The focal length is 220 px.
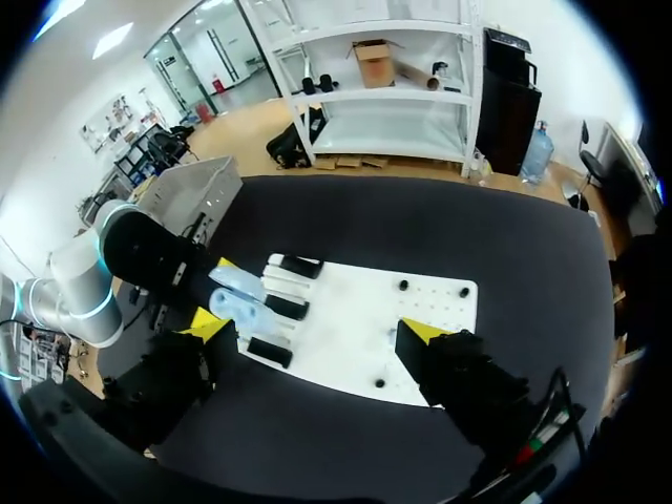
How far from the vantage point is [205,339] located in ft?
0.239

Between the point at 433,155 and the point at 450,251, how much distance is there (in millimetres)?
1239

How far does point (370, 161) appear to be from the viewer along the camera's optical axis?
1.436 m

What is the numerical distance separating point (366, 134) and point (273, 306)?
1.531 m

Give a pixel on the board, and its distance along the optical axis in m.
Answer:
[368, 336], 0.241 m

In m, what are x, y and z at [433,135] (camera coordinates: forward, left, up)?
(1.289, -0.772, 0.767)

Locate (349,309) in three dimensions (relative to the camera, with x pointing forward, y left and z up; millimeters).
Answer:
(264, -32, -79)

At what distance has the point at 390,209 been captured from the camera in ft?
1.100

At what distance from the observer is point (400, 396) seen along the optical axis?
193 mm

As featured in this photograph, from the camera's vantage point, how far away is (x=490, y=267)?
0.242 m

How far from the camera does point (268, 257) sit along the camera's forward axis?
345mm

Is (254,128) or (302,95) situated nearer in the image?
(302,95)

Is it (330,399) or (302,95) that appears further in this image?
(302,95)

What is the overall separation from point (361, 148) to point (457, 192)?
121.6cm

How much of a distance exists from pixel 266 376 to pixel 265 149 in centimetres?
215.9

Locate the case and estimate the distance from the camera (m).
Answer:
[236,295], 0.152 m

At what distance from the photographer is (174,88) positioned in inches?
98.36

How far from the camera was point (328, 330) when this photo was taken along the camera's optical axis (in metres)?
0.257

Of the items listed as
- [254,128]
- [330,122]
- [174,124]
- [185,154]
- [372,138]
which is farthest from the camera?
[174,124]
